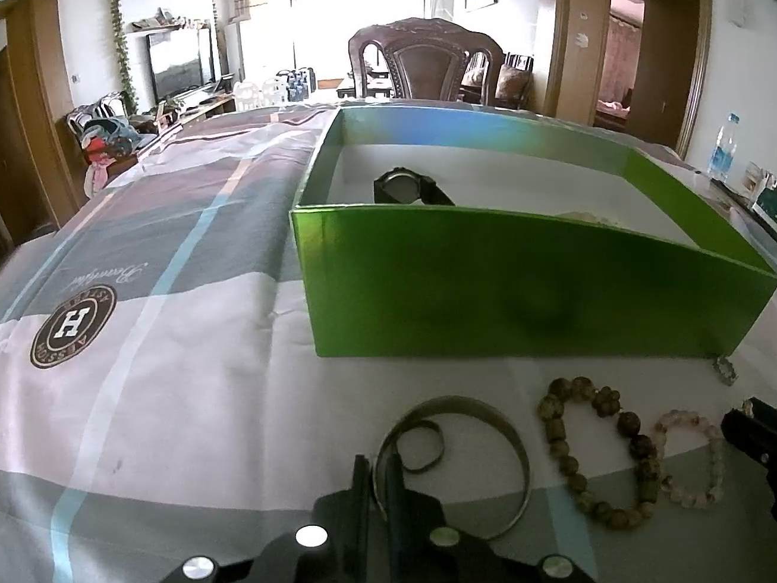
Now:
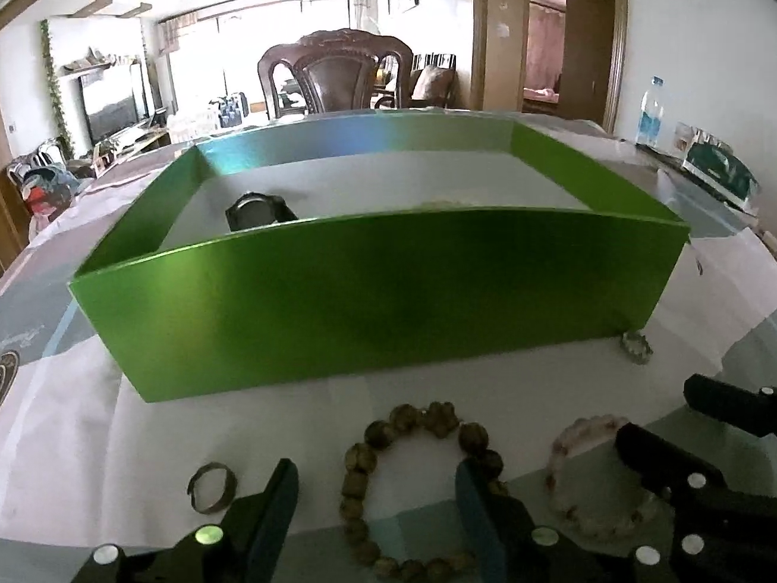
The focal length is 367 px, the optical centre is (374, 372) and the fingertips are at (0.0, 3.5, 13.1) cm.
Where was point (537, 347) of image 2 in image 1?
[650, 356]
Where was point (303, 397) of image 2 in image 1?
[464, 371]
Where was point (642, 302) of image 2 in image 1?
[733, 334]
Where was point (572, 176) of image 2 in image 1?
[682, 211]
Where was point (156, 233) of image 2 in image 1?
[325, 189]
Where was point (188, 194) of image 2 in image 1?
[336, 156]
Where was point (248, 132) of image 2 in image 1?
[385, 108]
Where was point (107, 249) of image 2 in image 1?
[311, 194]
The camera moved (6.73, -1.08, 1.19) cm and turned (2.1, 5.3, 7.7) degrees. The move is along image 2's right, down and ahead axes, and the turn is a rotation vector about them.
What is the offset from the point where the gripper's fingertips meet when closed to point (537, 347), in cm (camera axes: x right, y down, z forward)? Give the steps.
In image 1: (650, 356)
Lens distortion: too large to triangulate
Depth ≈ 16.9 cm
Right of the camera ≈ 8.1 cm
Down from the camera ≈ -1.3 cm
Offset = (right, down, depth) − fingertips = (8.1, -1.3, 16.9) − (0.0, 3.5, 13.1) = (8.1, -4.8, 3.8) cm
If I closed now, would that point be between the fingertips? no
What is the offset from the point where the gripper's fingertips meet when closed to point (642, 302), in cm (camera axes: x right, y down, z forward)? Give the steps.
In image 1: (733, 334)
Lens distortion: too large to triangulate
Depth ≈ 15.7 cm
Right of the camera ≈ 14.5 cm
Down from the camera ≈ -3.8 cm
Offset = (right, down, depth) − fingertips = (14.5, -3.8, 15.7) − (0.0, 3.5, 13.1) = (14.5, -7.3, 2.6) cm
If I closed now, would that point be between the fingertips? no
